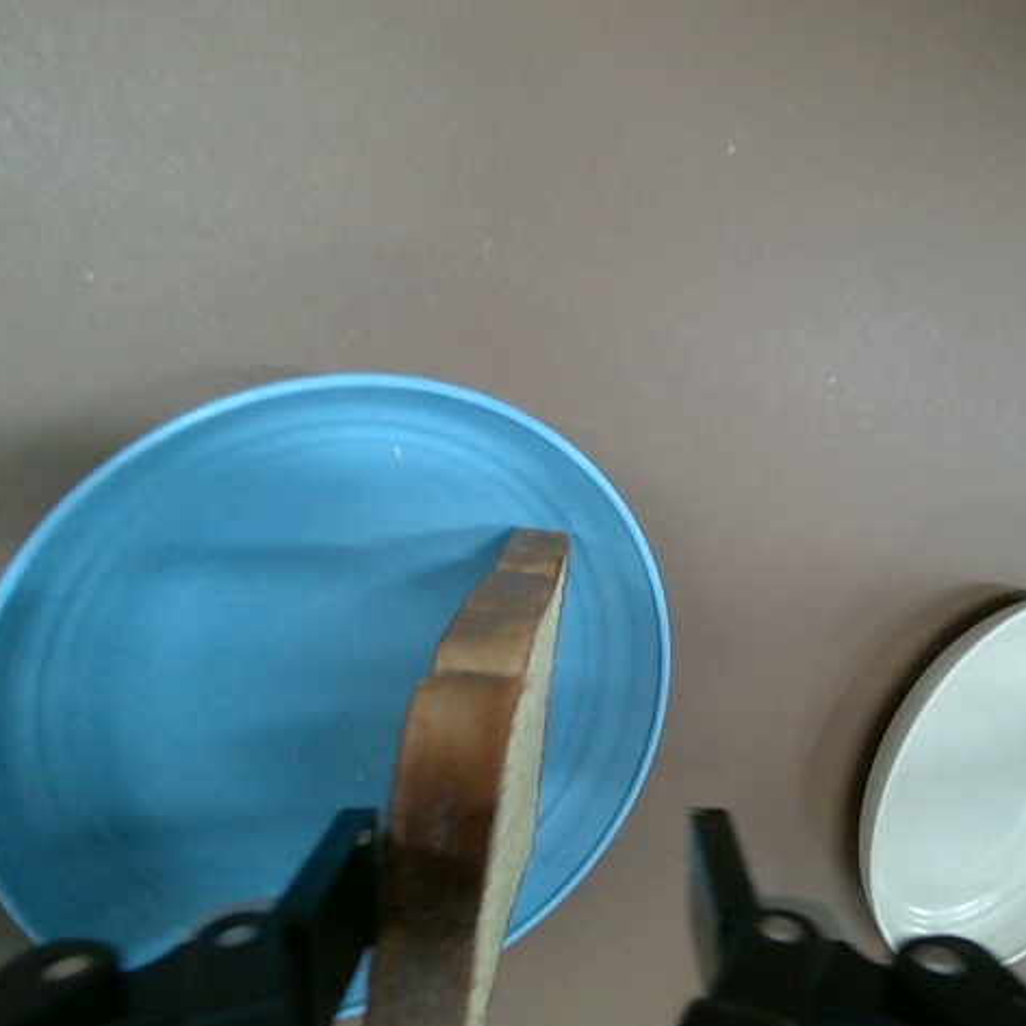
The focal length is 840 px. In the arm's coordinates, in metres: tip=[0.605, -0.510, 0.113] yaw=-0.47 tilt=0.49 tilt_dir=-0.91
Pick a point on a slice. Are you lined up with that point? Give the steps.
Slice: pixel (460, 823)
Where the gripper would land: (503, 802)
Offset right in the picture ~ -0.017 m
Offset up in the picture ~ 0.017 m (measured in the arm's xy plane; from this camera angle, the point appears below the landing spot)
Picture right, in the arm's axes = (cos(yaw), sin(yaw)) = (cos(-0.47), sin(-0.47)) = (0.892, -0.453)
Picture up, in the arm's axes = (-sin(yaw), cos(yaw)) = (0.453, 0.892)
Move = offset right * picture right + offset up * picture up = -0.017 * (0.892, -0.453) + 0.017 * (0.453, 0.892) = (-0.007, 0.023) m
Goal = tip + move = (0.605, -0.510) + (-0.007, 0.023) = (0.598, -0.487) m
Length of the move = sqrt((-0.007)**2 + 0.023**2) = 0.024 m
Lined up (within 0.02 m)? 0.024 >= 0.02, so no
